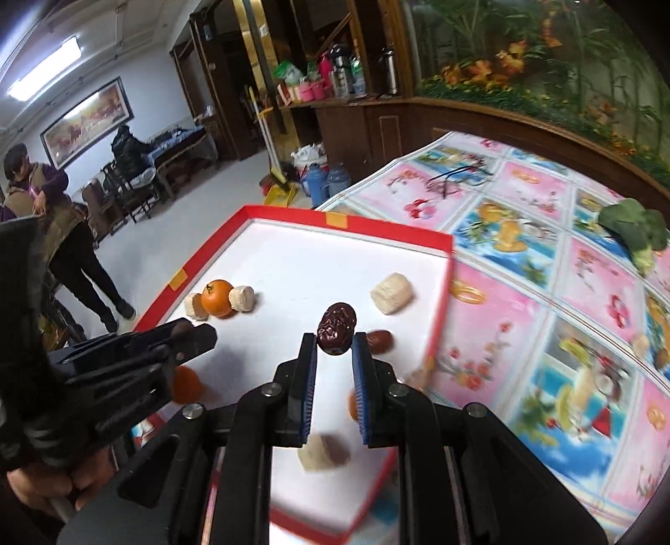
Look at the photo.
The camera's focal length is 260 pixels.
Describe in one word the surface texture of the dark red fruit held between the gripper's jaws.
Wrinkled
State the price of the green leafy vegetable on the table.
The photo can't show what the vegetable cost.
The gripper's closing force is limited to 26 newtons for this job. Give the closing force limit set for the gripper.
26 newtons
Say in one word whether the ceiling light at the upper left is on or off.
On
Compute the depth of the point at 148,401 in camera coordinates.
7.9 centimetres
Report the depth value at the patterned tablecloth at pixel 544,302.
17.9 centimetres
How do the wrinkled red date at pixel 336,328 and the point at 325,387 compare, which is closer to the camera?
the wrinkled red date at pixel 336,328
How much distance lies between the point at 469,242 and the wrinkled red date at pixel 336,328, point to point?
20.7 centimetres
